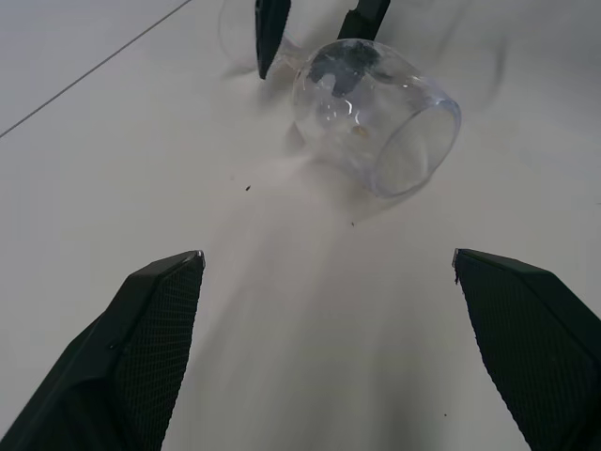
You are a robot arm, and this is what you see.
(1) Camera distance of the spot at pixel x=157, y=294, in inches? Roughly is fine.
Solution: It's about 3 in away.
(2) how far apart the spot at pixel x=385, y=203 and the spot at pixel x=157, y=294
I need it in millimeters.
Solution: Just about 154 mm.
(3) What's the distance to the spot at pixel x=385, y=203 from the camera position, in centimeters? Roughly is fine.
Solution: It's roughly 20 cm from the lens.
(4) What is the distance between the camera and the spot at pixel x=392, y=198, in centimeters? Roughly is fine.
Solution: The depth is 20 cm.
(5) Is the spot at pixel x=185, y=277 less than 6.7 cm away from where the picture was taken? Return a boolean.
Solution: false
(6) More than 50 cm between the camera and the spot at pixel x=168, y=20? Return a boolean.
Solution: false
